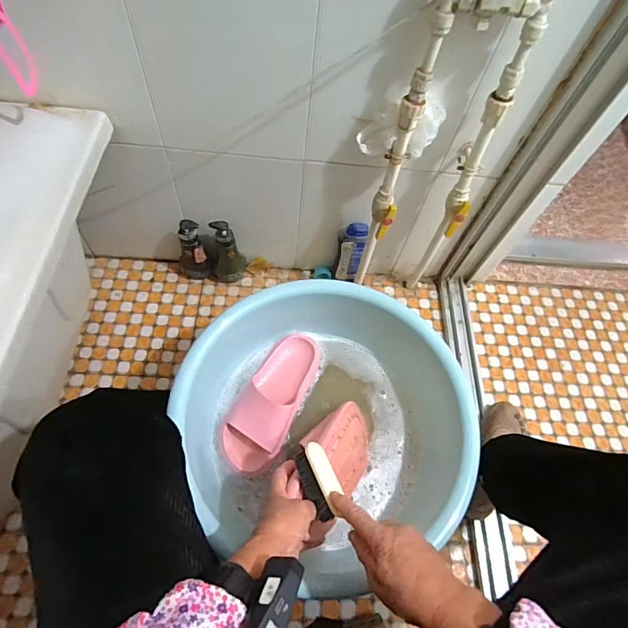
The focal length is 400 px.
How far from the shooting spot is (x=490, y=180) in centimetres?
76.5

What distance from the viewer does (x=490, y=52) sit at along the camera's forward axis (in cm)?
55.9

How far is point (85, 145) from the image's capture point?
1.940ft

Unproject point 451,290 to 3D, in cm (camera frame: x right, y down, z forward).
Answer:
(34.6, -5.8, 101.6)

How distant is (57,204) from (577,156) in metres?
0.815

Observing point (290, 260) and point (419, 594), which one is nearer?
point (419, 594)

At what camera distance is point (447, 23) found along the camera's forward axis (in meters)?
0.488

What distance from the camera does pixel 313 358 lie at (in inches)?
28.90

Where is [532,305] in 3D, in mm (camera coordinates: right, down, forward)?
(564, -21, 1045)

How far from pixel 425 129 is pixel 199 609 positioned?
0.648m

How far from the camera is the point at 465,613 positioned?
0.338 metres

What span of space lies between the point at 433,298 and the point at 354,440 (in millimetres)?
506

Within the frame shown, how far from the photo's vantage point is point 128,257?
1.027m

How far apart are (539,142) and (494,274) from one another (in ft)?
1.476

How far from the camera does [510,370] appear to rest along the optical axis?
956 mm

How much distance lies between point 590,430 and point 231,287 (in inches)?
34.83

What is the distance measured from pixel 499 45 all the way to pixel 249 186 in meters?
0.515

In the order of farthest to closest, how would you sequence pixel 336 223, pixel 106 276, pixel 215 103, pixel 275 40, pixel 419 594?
pixel 106 276
pixel 336 223
pixel 215 103
pixel 275 40
pixel 419 594

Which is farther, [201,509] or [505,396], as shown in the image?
[505,396]

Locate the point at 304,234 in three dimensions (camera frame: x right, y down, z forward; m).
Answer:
(-0.022, -0.182, 0.931)

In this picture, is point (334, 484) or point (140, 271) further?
point (140, 271)

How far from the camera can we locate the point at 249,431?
2.105 ft

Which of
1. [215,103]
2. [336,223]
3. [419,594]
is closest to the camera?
[419,594]
